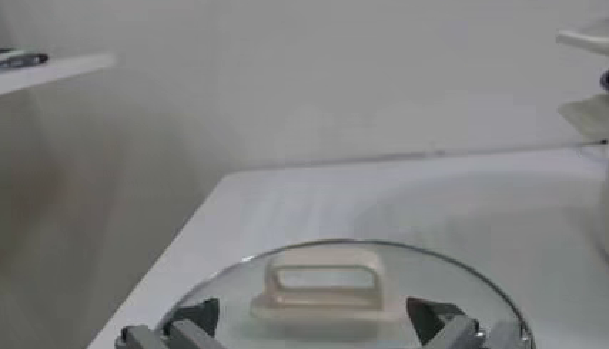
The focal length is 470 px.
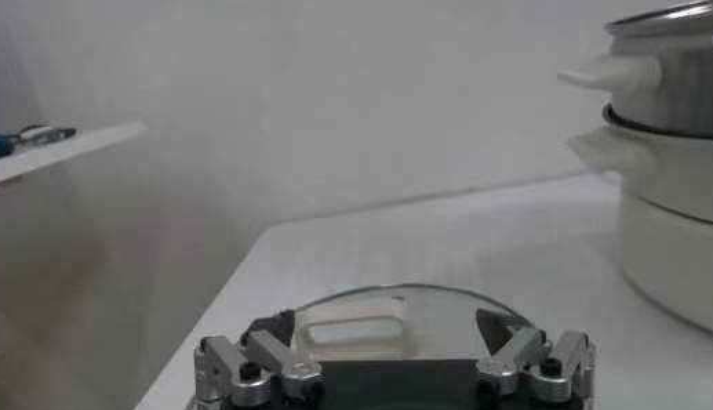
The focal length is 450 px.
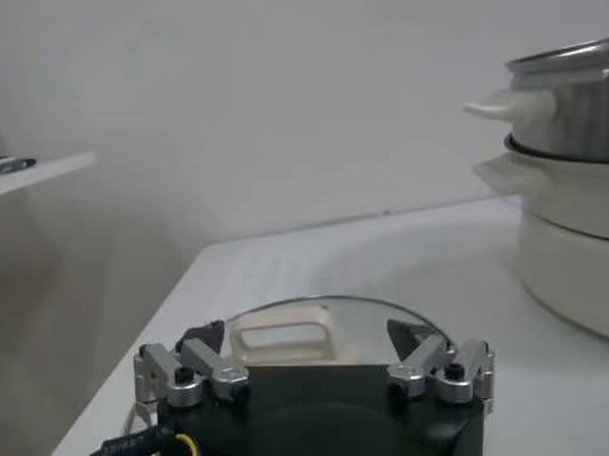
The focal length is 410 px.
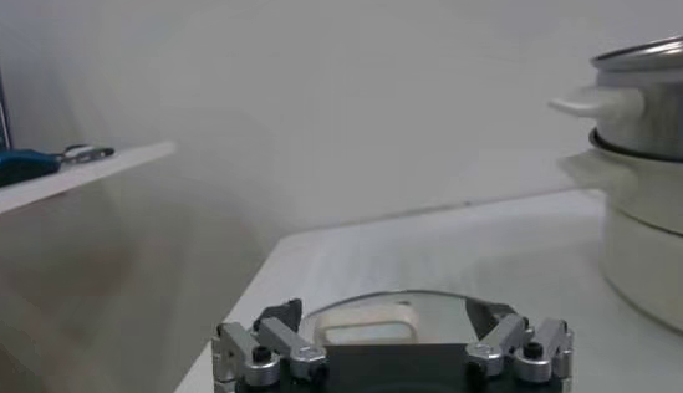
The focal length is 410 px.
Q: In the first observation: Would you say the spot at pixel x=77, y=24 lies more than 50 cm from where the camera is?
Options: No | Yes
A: Yes
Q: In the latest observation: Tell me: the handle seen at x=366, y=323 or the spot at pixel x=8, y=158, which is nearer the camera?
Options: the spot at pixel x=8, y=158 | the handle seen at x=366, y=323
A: the handle seen at x=366, y=323
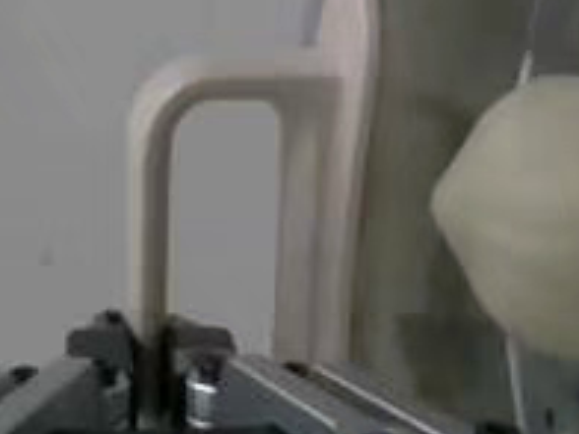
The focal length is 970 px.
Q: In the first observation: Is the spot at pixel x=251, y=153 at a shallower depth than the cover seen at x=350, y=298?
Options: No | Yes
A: No
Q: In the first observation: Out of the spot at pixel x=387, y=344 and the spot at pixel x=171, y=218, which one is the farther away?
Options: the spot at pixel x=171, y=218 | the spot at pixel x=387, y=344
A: the spot at pixel x=171, y=218
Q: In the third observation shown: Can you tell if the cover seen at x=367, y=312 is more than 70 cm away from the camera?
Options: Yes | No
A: No
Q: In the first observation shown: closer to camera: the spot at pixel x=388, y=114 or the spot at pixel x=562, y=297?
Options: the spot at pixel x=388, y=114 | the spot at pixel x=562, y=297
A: the spot at pixel x=562, y=297
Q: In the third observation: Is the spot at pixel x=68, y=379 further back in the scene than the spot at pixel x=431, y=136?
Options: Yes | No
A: Yes
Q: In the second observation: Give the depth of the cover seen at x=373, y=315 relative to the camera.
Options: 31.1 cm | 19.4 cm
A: 31.1 cm
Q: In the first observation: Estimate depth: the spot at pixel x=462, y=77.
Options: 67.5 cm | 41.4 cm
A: 67.5 cm
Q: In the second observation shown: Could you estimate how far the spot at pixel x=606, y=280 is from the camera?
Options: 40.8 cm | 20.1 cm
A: 40.8 cm
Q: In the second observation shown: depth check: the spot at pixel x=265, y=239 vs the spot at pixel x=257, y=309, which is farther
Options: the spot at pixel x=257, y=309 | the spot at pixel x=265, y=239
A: the spot at pixel x=265, y=239
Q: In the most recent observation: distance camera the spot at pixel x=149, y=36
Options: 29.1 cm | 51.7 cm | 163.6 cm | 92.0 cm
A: 51.7 cm
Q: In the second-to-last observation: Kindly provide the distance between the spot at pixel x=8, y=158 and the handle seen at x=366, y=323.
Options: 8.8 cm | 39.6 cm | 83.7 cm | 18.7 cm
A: 39.6 cm
